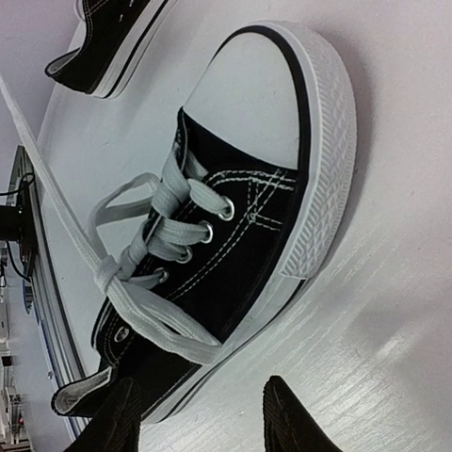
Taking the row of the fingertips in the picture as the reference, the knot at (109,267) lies above it.
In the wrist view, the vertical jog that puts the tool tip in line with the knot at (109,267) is 0.018 m up.
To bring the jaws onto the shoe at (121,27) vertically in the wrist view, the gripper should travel 0.134 m up.
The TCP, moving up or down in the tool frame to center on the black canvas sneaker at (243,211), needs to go 0.041 m up.
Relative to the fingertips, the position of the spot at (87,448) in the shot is lower.
